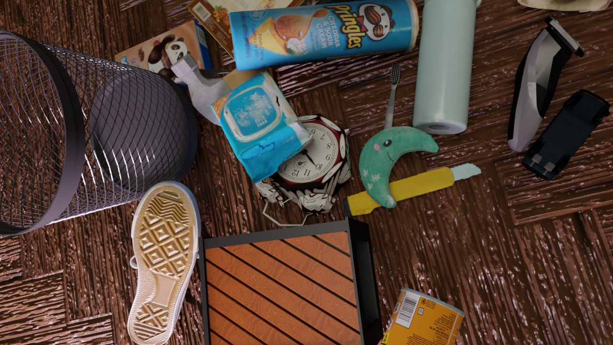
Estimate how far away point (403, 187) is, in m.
0.553
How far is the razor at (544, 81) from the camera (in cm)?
52.2
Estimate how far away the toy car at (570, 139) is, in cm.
51.2
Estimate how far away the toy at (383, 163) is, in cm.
55.1
